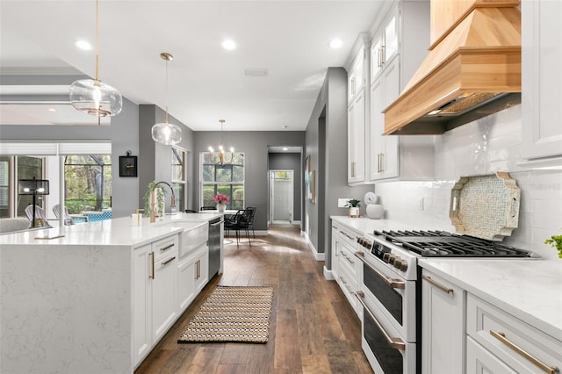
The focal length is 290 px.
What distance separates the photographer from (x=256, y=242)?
688 centimetres

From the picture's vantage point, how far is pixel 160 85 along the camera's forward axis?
15.5ft

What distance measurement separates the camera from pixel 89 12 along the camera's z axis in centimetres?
275

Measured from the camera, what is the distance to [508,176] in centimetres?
167

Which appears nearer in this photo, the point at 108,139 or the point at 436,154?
the point at 436,154

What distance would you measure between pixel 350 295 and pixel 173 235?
5.98ft

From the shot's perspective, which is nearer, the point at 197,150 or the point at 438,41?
the point at 438,41

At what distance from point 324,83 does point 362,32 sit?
1436 millimetres

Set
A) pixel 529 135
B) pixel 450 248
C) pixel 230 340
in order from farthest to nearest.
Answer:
pixel 230 340, pixel 450 248, pixel 529 135

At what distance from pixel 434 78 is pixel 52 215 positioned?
7582 mm

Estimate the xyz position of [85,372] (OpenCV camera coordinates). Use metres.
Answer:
(-1.20, 1.14, 1.79)

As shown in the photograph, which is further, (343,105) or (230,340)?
(343,105)

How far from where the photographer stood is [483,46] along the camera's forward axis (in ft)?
4.52

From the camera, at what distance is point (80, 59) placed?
3770 mm

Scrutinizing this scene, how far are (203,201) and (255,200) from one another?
1.63 metres

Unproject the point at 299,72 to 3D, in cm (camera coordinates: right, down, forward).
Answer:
(25, -162, 412)

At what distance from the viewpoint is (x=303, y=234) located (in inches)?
313

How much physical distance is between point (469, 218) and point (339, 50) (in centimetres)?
244

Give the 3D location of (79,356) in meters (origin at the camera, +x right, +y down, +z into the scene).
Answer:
(-1.24, 1.04, 1.79)

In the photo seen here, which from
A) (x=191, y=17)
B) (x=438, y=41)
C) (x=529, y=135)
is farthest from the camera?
(x=191, y=17)

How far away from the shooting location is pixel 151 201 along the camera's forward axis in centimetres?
299

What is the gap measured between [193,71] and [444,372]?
421 centimetres

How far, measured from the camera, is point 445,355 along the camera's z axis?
3.92 feet
